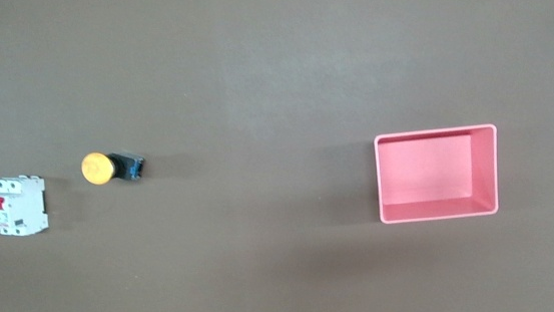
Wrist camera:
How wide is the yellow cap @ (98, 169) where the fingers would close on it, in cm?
4.0 cm

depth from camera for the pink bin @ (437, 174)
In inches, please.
21.1 in

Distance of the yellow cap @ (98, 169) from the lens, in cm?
47.3 cm

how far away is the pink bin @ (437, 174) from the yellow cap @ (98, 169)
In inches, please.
17.3 in

